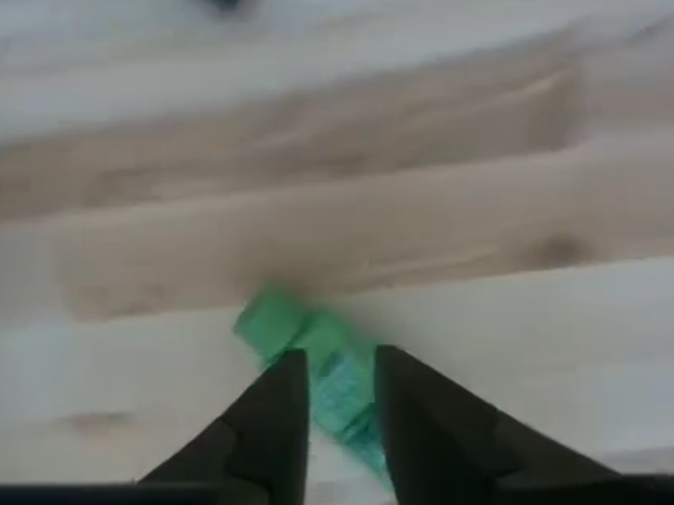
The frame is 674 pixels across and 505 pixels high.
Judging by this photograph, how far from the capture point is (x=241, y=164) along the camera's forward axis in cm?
18.8

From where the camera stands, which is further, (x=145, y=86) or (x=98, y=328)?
(x=98, y=328)

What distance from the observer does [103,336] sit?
0.688 feet

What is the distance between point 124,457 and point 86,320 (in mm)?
70

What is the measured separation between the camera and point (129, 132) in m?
0.18

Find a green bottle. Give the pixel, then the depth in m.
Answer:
(322, 374), 0.200 m

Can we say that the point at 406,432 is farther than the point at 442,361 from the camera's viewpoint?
No

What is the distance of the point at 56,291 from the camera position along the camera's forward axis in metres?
0.20

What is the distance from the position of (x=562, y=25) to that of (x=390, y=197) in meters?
0.08

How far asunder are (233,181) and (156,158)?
1.12 inches

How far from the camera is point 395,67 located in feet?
0.58

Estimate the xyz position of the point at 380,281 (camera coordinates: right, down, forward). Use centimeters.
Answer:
(1.6, 1.1, 20.5)

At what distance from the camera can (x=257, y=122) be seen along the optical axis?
183mm

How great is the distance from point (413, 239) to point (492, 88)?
0.06 meters

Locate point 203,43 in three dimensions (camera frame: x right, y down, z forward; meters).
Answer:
(-0.045, -0.070, 0.173)

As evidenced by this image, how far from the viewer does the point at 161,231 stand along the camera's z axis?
19.5 cm

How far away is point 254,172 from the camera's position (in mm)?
189

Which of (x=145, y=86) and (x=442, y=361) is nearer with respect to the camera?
(x=145, y=86)
